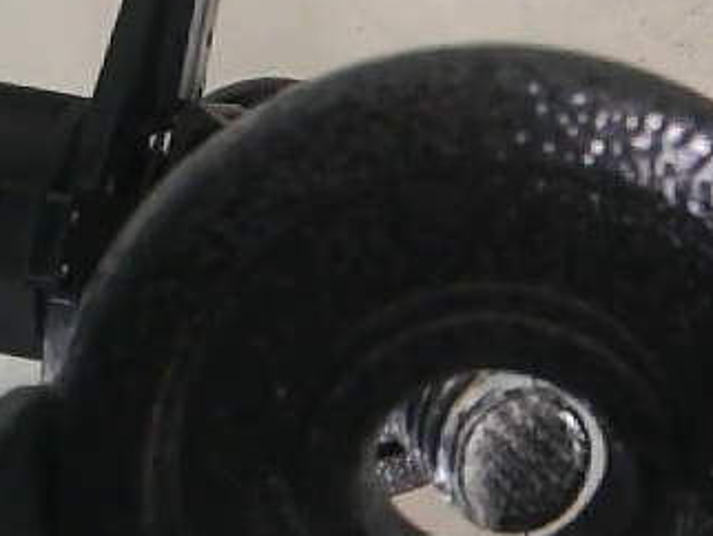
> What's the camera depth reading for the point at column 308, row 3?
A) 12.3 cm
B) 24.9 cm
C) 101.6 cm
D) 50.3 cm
D
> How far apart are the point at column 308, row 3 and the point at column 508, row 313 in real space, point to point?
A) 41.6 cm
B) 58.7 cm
A
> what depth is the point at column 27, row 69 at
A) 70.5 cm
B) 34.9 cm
A
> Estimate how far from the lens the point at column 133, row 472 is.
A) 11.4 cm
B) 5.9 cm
A
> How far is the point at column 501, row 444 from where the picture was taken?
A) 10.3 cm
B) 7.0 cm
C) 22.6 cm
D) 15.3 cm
A
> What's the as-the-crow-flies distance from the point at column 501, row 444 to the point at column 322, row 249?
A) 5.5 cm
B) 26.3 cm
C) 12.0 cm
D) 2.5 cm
D
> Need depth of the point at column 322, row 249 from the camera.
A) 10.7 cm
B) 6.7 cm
A
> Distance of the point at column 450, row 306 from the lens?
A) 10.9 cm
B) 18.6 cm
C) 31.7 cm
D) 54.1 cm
A
